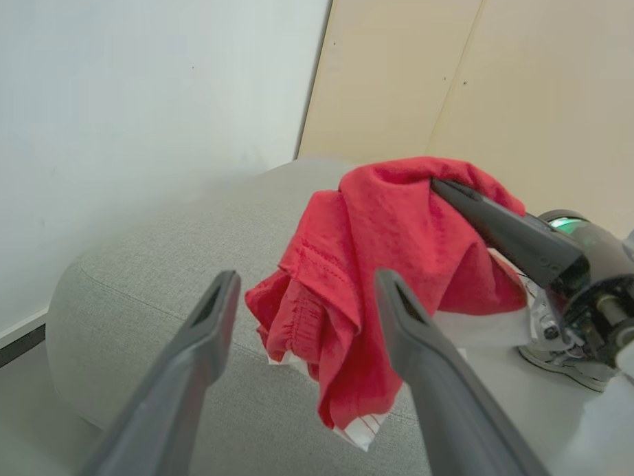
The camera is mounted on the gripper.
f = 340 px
[INFO] the surface at (x=369, y=371) depth value: 0.5ft
[INFO] viewer distance to the surface at (x=31, y=442): 1.6ft
[INFO] far object the surface at (x=374, y=84) vs the surface at (x=270, y=116): The surface at (x=374, y=84)
